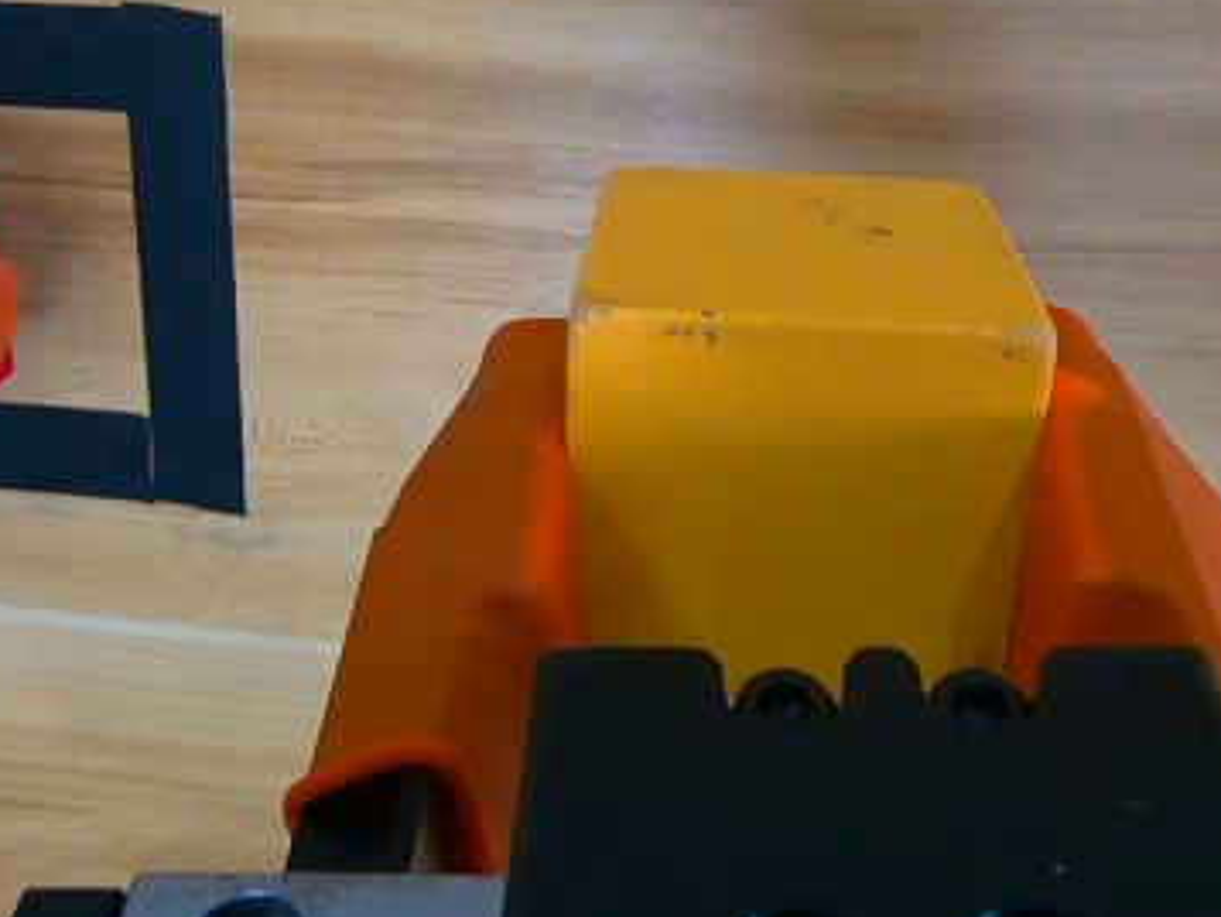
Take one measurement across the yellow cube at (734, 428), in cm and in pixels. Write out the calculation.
Physical span: about 4.1 cm
Edge pixels: (570, 421), (1034, 442)
Apparent span = sqrt((1034 - 570)^2 + (442 - 421)^2) = 464 px
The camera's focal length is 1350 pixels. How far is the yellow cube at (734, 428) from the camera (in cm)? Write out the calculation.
Distance from the camera = focal length * physical span / apparent span = 1350 * 4.1 / 464 = 11.9 cm
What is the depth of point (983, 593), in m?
0.124
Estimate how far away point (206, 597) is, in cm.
28.3
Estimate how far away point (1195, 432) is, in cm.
24.9
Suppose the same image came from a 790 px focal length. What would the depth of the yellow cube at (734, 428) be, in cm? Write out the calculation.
Distance from the camera = focal length * physical span / apparent span = 790 * 4.1 / 464 = 7.0 cm
